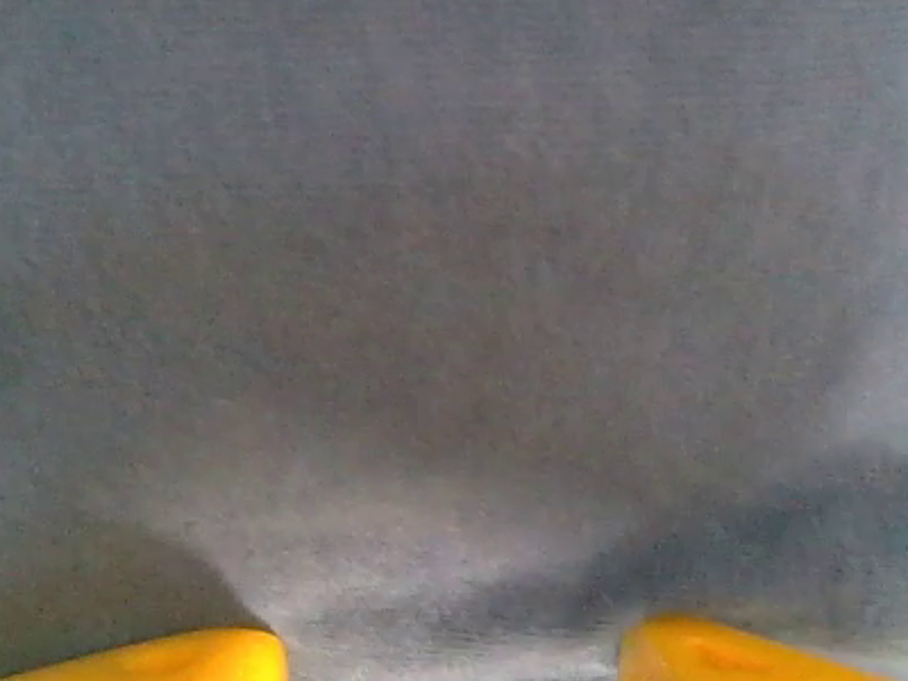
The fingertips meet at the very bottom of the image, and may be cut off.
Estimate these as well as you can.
Viewed through the wrist-mounted camera, the cloth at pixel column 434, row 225 is displaced vertically from the gripper's boresight by 4.9 cm up.
The cloth is at a depth of 6.7 cm.
